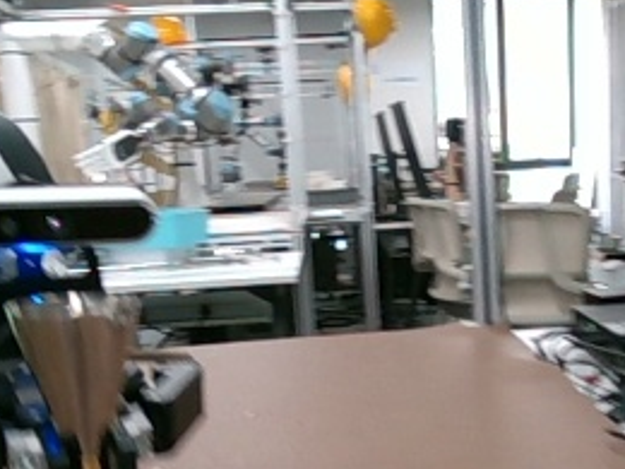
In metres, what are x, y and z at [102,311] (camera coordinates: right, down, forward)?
(-0.094, 0.036, 0.435)

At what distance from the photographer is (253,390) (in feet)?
3.870

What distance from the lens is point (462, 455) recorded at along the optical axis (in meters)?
0.859

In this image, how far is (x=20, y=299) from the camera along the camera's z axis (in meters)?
0.454

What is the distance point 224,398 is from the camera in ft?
3.811

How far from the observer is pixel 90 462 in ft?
1.436

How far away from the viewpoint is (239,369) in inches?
51.84

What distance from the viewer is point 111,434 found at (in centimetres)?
44.0

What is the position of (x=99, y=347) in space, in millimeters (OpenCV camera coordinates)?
(-95, 52, 432)

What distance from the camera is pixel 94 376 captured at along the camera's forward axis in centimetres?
43.3

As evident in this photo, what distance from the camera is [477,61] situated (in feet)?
4.794

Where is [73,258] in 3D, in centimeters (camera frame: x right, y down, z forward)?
(-11.4, 1.3, 47.0)
